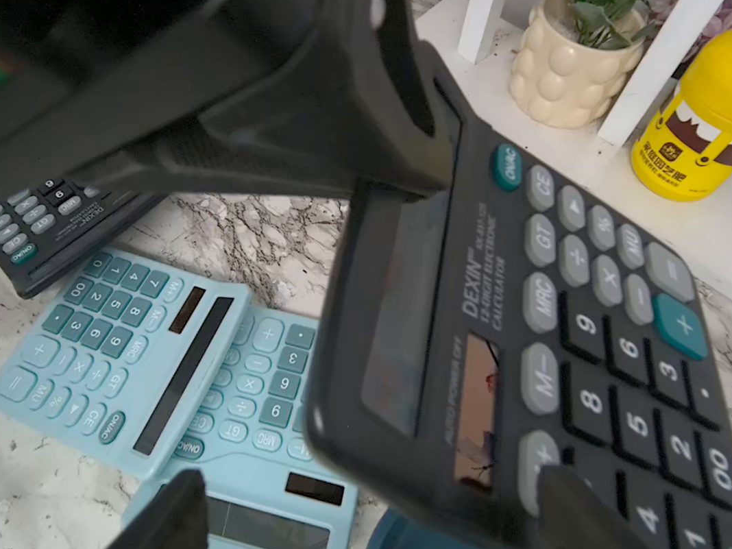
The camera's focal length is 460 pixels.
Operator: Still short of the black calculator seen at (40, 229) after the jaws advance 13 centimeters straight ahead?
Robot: Yes.
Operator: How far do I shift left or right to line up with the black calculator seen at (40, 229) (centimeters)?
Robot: Left: 23.8 centimeters.
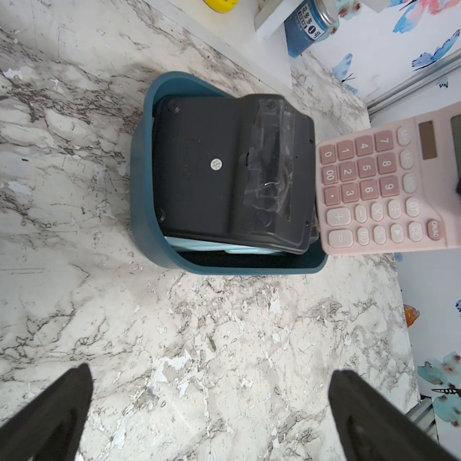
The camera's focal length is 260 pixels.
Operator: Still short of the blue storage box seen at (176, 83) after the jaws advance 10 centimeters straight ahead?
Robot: Yes.
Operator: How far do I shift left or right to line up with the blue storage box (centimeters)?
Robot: Left: 2.8 centimeters.
